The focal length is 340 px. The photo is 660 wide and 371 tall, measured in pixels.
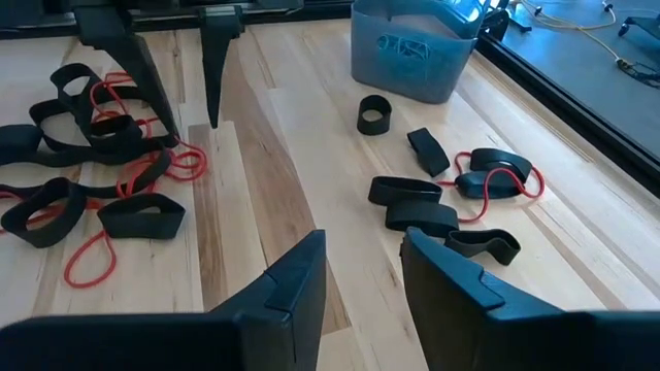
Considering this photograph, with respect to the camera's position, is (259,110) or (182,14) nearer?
(182,14)

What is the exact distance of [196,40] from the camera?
1.465 ft

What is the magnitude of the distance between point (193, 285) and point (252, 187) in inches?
3.66

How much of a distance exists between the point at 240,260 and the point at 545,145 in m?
0.325

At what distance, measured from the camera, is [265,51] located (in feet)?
1.450

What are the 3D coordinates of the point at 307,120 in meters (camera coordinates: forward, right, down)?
(0.351, -0.030, -0.069)

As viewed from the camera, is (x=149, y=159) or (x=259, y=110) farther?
(x=259, y=110)

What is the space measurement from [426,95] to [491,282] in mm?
344

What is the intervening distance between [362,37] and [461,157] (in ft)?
0.555

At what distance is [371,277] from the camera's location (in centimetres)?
23.7

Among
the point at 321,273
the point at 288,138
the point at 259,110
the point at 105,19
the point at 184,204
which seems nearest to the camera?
the point at 321,273

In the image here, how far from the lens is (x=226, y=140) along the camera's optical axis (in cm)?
31.9

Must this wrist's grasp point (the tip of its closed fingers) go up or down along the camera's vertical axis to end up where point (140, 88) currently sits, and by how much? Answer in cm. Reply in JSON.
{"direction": "up", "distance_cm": 8.5}

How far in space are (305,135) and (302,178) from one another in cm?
5.9

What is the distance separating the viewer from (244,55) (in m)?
0.432

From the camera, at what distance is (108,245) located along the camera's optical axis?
0.772 ft

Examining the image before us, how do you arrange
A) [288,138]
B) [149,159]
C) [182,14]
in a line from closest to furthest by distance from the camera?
1. [182,14]
2. [149,159]
3. [288,138]

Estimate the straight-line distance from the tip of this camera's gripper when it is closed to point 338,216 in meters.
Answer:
0.161

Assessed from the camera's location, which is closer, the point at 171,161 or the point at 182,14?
the point at 182,14

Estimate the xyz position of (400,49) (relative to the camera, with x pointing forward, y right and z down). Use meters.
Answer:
(0.356, 0.069, -0.145)

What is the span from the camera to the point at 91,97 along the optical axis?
0.323 m

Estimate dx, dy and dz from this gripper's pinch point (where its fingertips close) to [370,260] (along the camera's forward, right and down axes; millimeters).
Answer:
(137, 15, 36)

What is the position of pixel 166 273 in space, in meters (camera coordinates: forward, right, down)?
(0.226, -0.116, 0.060)

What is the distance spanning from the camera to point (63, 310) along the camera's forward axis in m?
0.205

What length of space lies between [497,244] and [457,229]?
3.0 cm

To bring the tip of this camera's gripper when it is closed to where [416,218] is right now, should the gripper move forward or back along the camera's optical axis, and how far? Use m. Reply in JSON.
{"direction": "forward", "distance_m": 0.147}

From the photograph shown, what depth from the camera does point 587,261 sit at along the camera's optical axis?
259 mm
